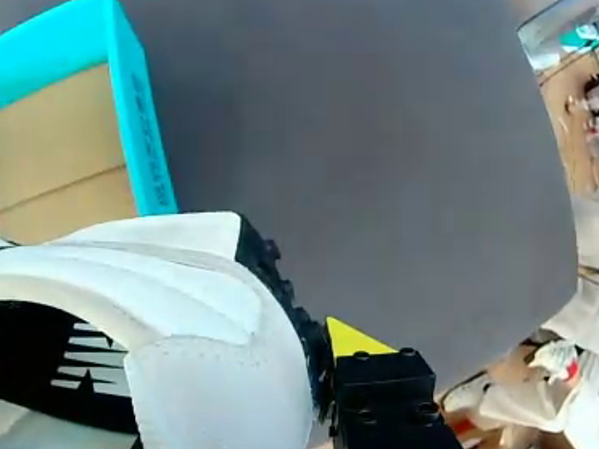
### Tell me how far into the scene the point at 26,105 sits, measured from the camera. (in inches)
roughly 13.0in

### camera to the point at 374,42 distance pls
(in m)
roughly 0.421m

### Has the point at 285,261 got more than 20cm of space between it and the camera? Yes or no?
yes

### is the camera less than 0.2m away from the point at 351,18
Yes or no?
no

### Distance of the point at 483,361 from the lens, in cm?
roughly 47.1cm

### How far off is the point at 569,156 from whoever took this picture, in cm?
roughly 144.3cm

